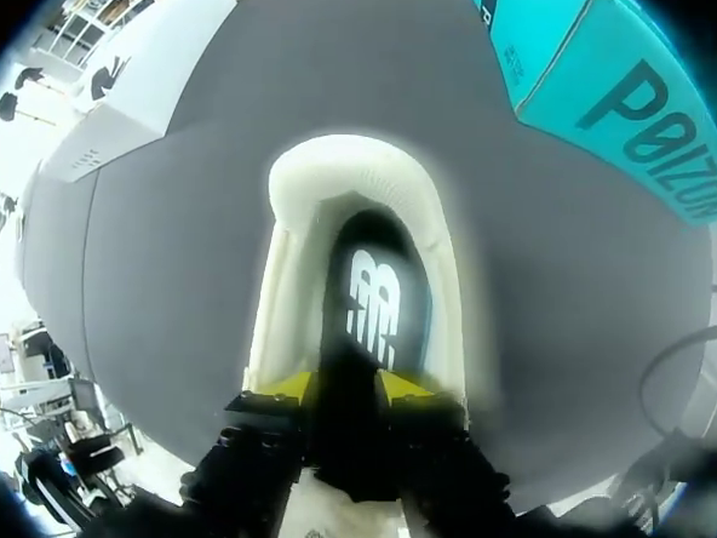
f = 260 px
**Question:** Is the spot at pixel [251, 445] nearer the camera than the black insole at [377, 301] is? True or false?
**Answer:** True

